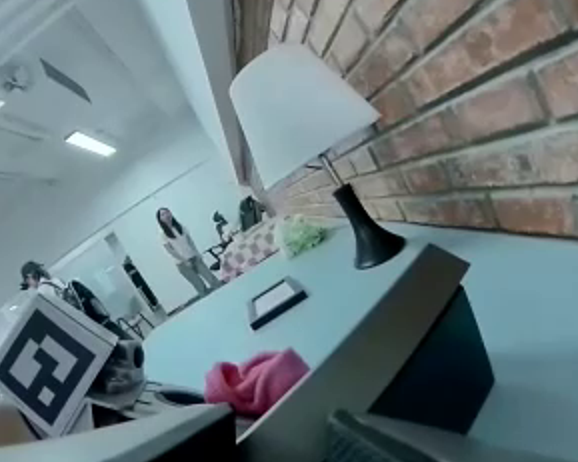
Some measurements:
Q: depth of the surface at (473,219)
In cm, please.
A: 37 centimeters
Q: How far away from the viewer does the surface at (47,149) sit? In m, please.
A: 3.39 meters
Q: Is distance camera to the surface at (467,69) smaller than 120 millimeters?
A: No
